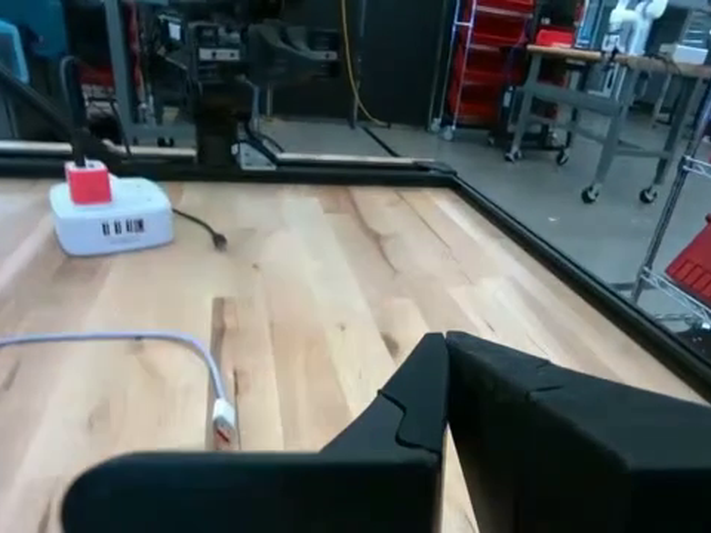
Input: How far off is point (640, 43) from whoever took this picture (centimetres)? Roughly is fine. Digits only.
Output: 371
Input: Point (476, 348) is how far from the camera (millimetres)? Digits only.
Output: 92
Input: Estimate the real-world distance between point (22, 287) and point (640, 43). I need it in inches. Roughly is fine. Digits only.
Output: 180
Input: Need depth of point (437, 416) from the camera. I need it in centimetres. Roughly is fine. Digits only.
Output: 7
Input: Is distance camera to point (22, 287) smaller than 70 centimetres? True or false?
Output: True
